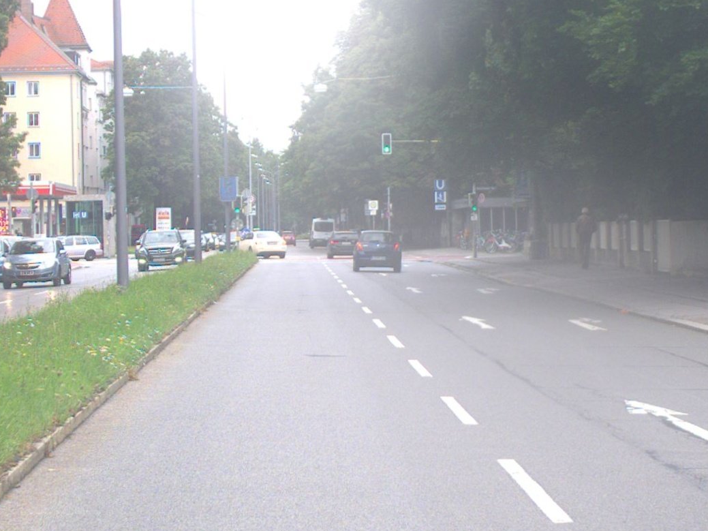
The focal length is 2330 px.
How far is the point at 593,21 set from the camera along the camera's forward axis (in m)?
51.8

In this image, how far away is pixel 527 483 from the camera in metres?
14.0

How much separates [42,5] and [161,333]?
5238 cm

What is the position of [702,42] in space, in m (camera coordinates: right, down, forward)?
(6.96, -4.41, 46.66)

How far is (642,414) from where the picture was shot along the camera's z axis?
19.5 meters

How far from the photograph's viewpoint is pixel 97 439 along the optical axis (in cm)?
1688

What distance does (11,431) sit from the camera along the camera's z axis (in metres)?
13.8

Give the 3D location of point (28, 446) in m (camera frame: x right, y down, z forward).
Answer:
(-1.96, 1.09, 14.05)

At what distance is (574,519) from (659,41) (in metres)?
30.2

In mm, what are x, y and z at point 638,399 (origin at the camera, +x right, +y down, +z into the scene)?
(2598, 1220, 21358)

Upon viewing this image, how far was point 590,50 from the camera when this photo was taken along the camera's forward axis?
51708mm

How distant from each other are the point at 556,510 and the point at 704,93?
3047 centimetres

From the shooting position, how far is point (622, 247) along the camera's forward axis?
78.9m

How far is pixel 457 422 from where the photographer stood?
731 inches

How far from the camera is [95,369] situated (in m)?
19.3
